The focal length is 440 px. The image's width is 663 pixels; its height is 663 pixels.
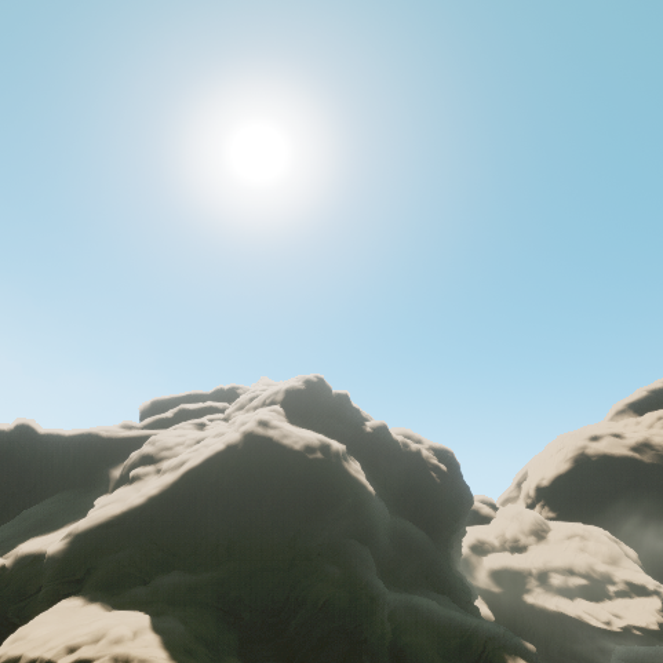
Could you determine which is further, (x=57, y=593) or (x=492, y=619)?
(x=492, y=619)

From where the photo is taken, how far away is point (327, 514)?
3553 cm

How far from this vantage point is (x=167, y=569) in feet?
99.6

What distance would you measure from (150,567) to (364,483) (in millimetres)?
18749

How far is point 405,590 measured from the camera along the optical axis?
41.3m

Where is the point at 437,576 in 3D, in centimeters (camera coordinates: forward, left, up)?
(4687, -1188, -2782)

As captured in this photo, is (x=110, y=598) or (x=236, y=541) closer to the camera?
(x=110, y=598)

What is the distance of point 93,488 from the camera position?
1629 inches

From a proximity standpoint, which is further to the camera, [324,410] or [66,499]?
[324,410]

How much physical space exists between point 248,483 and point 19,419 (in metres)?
26.9

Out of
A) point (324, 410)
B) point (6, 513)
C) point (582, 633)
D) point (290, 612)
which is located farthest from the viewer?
point (582, 633)

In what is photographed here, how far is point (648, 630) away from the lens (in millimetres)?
53274

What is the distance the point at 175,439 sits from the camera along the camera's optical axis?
142 ft

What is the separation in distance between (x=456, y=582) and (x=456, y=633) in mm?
13230

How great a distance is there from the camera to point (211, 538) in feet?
108

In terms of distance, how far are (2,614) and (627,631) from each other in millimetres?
69208

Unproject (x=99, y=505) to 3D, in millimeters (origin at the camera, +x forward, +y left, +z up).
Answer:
(33171, 17371, -13450)

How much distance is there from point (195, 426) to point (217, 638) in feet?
85.2

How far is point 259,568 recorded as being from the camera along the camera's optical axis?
104 feet

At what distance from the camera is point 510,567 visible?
72.2 m

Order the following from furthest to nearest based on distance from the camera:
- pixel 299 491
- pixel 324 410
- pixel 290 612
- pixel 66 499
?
1. pixel 324 410
2. pixel 66 499
3. pixel 299 491
4. pixel 290 612

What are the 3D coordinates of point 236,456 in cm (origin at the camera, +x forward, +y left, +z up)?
(3694, 795, -1099)

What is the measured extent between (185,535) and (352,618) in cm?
1358
